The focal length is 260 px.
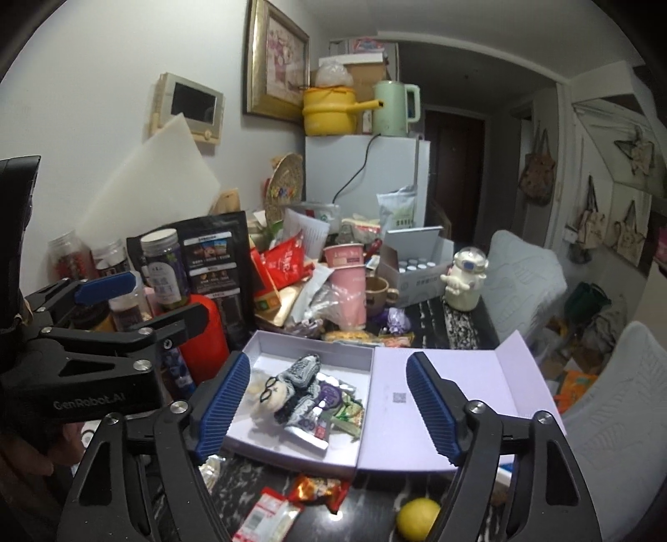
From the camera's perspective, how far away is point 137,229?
1.299 ft

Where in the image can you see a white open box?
[300, 452]

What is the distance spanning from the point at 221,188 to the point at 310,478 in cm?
72.2

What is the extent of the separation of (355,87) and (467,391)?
1214 millimetres

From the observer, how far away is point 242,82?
0.599 metres

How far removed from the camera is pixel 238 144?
2.239 ft

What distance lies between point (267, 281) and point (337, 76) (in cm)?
83.5

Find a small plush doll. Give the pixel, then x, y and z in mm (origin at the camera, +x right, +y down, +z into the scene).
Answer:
(273, 394), at (-72, 145, 314)

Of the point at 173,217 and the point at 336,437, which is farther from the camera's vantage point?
the point at 173,217

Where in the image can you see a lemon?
[416, 518]

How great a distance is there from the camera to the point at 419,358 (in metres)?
0.109

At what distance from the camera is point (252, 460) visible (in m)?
0.290

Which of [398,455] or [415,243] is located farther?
[415,243]

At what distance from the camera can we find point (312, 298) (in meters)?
0.497

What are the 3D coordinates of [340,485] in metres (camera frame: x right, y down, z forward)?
(0.015, 0.248, 0.246)

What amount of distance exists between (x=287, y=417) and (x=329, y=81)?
1051 millimetres

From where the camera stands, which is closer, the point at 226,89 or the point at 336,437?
the point at 336,437

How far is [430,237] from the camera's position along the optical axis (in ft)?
2.237

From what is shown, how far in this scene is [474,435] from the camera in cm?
6.4

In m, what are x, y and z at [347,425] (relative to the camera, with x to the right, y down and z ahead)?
(0.028, 0.203, 0.332)
